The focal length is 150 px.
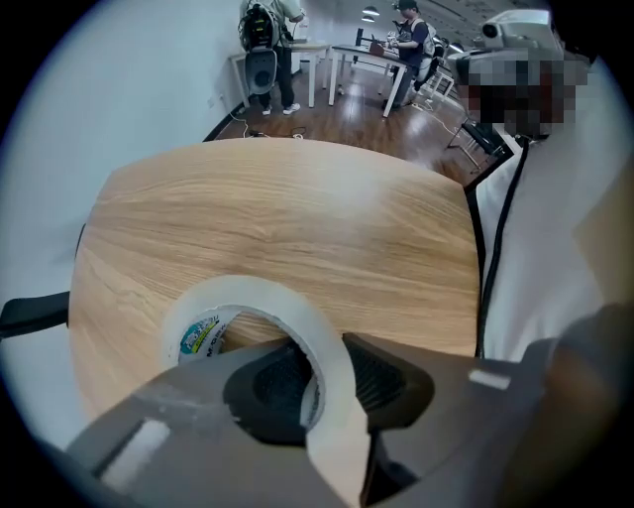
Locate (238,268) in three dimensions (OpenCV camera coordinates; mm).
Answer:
(-65, 9, 110)

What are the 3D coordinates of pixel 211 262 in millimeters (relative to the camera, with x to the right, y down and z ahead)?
(-91, 5, 110)

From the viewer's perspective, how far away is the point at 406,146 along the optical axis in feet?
4.062

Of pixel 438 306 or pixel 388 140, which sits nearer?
pixel 438 306

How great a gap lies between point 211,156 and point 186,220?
9.3cm

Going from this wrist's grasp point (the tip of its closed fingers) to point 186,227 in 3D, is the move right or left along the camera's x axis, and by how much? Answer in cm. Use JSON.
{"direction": "left", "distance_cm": 13.9}

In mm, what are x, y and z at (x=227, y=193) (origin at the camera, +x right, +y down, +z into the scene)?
(-92, -62, 128)

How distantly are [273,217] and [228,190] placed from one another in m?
0.061

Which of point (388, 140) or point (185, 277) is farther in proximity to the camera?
point (388, 140)

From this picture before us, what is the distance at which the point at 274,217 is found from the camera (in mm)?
123

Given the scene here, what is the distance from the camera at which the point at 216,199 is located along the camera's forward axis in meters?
0.126

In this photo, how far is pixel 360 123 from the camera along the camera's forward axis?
1.281 metres

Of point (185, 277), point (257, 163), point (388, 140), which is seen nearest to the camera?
point (185, 277)

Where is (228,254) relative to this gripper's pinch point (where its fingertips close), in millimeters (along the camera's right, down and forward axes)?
(-84, -55, 3)

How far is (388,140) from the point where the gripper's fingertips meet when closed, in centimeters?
182.9

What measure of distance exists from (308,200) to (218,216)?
3.37 inches

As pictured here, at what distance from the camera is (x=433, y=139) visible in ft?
4.284

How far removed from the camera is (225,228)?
0.118m

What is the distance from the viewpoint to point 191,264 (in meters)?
0.108

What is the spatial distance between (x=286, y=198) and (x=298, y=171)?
3.6 cm

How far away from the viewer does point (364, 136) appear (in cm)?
122.6

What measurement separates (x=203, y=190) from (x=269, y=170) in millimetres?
75

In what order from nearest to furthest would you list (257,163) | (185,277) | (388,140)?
(185,277)
(257,163)
(388,140)

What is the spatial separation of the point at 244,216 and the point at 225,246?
1.21 inches

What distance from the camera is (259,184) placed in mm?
132

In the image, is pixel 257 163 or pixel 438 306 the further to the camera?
pixel 257 163
